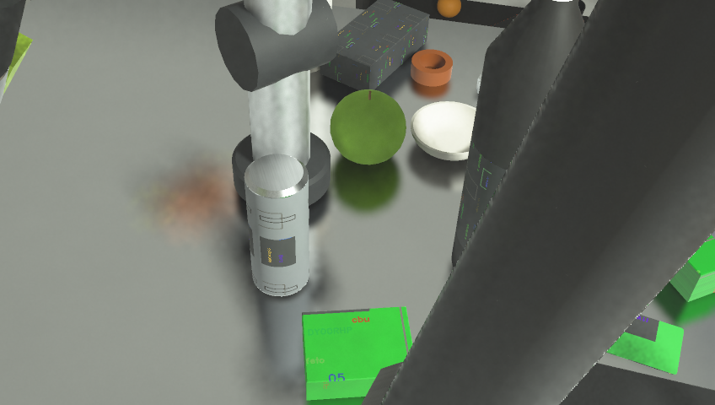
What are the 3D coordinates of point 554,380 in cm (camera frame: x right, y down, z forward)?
(7.8, 7.0, 33.5)

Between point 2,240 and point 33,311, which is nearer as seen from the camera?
point 33,311

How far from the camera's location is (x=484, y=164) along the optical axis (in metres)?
0.69

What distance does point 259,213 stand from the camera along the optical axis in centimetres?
69.9

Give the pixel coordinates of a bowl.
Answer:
(444, 129)

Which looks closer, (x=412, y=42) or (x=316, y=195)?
(x=316, y=195)

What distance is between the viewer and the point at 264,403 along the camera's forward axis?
695 millimetres

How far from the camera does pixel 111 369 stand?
28.09 inches

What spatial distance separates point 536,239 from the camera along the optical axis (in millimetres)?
288

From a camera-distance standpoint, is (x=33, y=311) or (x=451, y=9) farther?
(x=451, y=9)

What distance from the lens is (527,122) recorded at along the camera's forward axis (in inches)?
25.17

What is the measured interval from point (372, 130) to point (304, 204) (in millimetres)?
175

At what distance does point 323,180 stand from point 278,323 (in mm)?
167

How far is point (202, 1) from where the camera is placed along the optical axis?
3.695 ft

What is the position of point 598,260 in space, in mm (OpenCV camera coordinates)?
(79, 19, 276)

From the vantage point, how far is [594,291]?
0.29 meters

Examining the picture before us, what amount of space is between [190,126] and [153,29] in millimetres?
203

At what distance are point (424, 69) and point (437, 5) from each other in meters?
1.38
